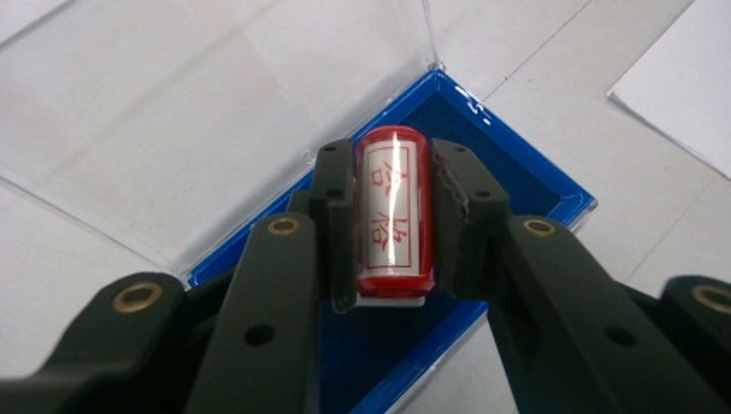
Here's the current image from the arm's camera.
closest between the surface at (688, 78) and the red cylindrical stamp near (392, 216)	The red cylindrical stamp near (392, 216).
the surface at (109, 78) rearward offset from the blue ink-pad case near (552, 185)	4.6 centimetres.
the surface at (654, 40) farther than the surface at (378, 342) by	4.6 centimetres.
